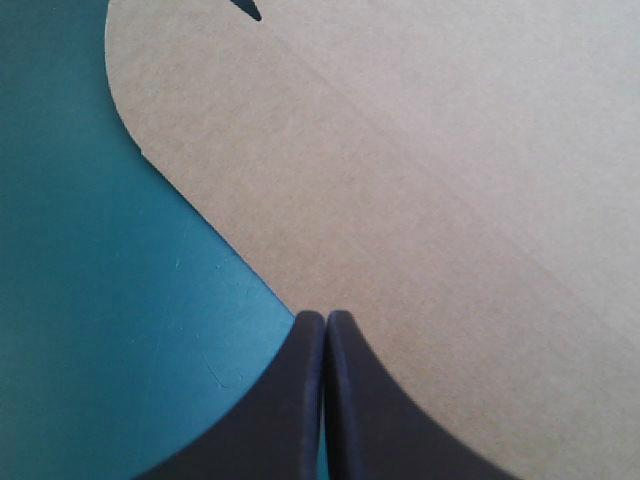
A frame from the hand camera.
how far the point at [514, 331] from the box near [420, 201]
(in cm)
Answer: around 7.8 cm
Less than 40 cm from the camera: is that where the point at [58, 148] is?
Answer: yes
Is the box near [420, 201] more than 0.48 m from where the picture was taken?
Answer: no
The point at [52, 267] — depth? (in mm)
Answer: around 260 mm
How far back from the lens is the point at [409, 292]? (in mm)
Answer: around 246 mm
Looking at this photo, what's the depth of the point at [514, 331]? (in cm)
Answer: around 23.8 cm
